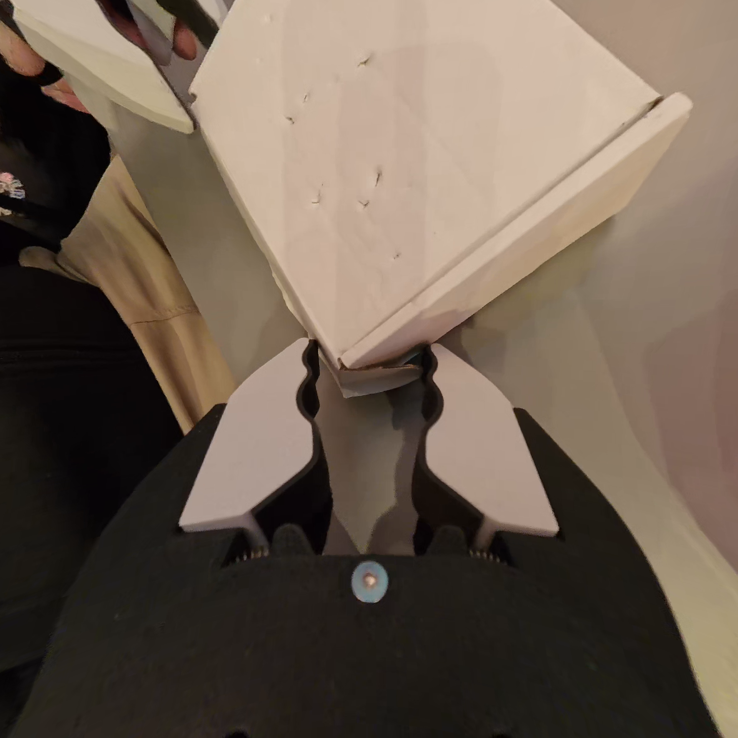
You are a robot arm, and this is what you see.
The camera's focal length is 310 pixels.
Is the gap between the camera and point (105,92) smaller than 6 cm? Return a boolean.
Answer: false
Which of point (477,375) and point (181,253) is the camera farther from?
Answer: point (181,253)
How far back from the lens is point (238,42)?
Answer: 12.9 cm
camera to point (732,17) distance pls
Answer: 10.1 cm
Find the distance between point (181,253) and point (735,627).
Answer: 34.3 cm
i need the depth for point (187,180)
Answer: 22.8 cm
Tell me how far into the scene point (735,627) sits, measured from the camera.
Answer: 10.5 cm
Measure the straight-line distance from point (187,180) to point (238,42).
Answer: 12.7 cm
